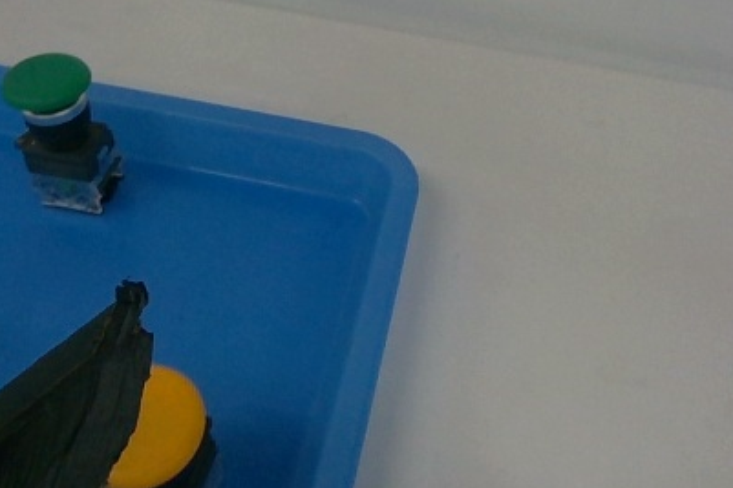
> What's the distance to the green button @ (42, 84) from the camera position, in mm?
Depth: 316 mm.
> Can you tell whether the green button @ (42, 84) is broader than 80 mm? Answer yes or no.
No.
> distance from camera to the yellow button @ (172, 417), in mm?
The depth is 216 mm.
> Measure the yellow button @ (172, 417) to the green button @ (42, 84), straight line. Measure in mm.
169 mm or so.
